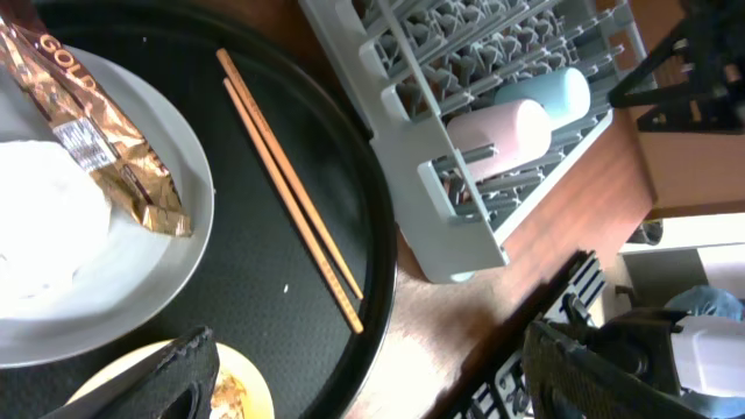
1. Which sideways direction, as seen in the image, moves the gripper toward the plate near (133, 278)? Format: JSON
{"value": "left"}
2. would the gripper's fingertips end up short of the white tissue after going 25 cm forward? Format: JSON
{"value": false}
3. With the gripper camera fixed, should the white tissue be shifted right or left to centre it horizontally? Format: JSON
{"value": "right"}
4. Tell me: right or left, which direction moves the gripper toward the wrapper? Format: JSON
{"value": "left"}
5. With respect to the picture, does the wrapper head down or up to reach the plate near (133, 278)? Format: JSON
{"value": "down"}
6. In this photo, which way must the white tissue travel vertically to reach the wrapper: up or down? Format: JSON
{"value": "up"}
